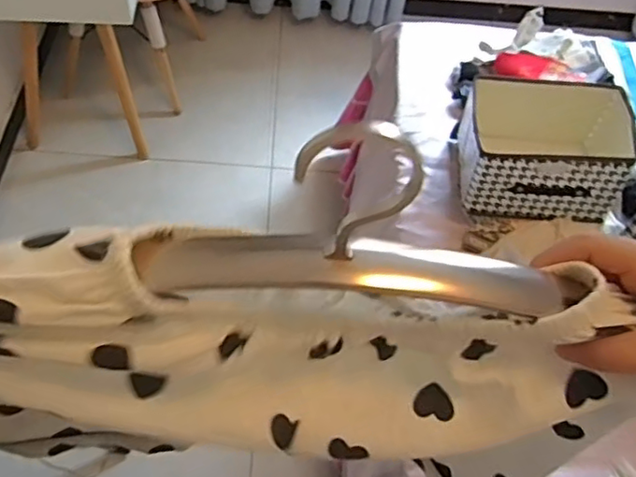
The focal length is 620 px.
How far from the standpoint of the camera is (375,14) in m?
2.143

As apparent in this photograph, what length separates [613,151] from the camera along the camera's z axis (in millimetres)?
1182

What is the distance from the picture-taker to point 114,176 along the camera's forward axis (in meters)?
1.772

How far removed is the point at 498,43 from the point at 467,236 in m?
0.518

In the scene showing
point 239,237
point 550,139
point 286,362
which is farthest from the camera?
point 550,139

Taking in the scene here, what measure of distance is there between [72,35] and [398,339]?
1771mm

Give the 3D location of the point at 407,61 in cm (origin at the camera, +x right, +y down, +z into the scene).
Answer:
(20.4, -40.7, 143.7)

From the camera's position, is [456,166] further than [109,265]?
Yes

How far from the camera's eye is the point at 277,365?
37.1cm

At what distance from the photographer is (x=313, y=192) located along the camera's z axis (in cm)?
179.1

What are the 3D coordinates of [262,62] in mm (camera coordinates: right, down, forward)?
(-187, -591, 2067)

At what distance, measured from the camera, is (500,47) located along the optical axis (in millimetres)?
1396

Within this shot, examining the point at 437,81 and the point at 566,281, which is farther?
the point at 437,81

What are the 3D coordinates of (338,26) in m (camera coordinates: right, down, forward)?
(0.071, -0.761, 2.229)

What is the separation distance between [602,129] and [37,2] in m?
1.308

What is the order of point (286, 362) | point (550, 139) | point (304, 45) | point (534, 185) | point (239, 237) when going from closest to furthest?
point (239, 237)
point (286, 362)
point (534, 185)
point (550, 139)
point (304, 45)

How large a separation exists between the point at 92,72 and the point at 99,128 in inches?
6.72

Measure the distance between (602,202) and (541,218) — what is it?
101mm

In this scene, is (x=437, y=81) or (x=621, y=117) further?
(x=437, y=81)

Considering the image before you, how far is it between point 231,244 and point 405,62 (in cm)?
120.0

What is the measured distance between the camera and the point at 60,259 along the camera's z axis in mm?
311

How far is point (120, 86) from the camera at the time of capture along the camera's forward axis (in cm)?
168.7

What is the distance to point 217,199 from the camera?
5.805 feet
